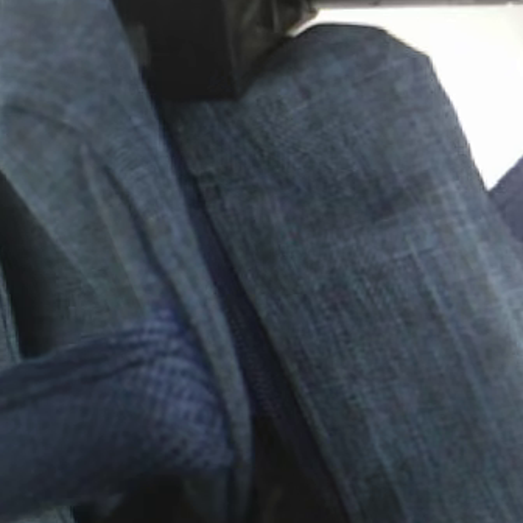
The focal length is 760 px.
Per the wrist feed, pointing the jaws at the bag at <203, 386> needs a move up.
The bag sits 9.3 cm from the camera.
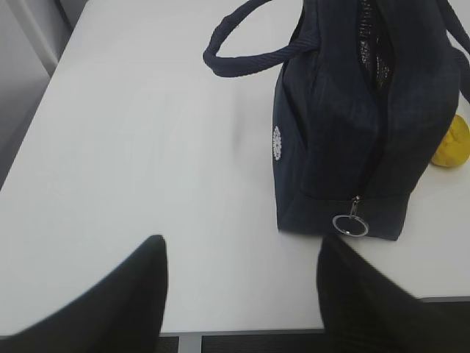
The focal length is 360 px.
Per the wrist feed, pointing the jaws at the bag at <369, 82> needs a move up.
The small white round logo sits 35.1 cm from the camera.
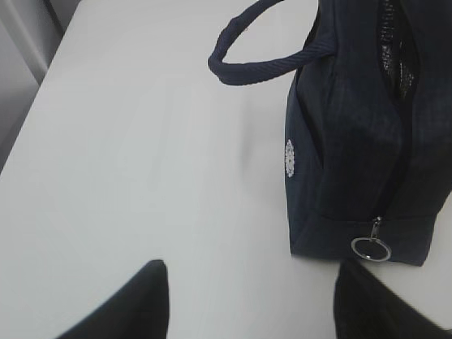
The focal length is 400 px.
Per the wrist feed, pointing the jaws at the bag at <395, 84> needs a move up.
The small white round logo sits 35.2 cm from the camera.
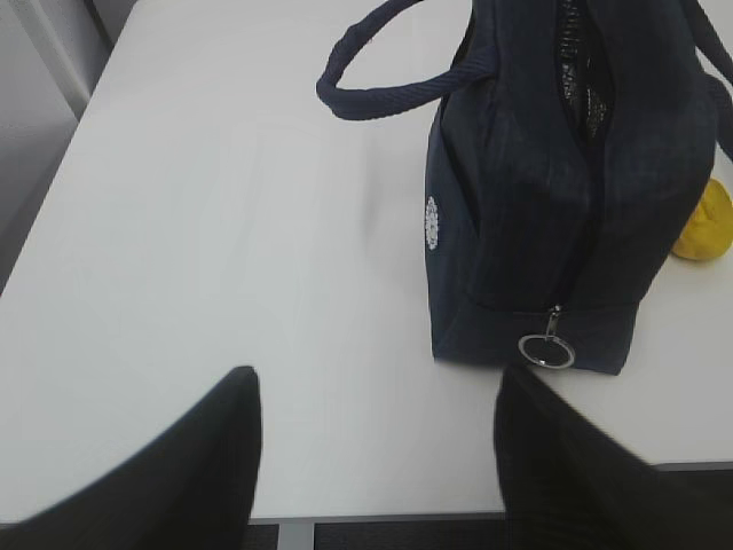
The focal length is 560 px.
Per the wrist feed, pointing the jaws at the bag at <581, 117> needs a move up.
The small white round logo sits 34.8 cm from the camera.
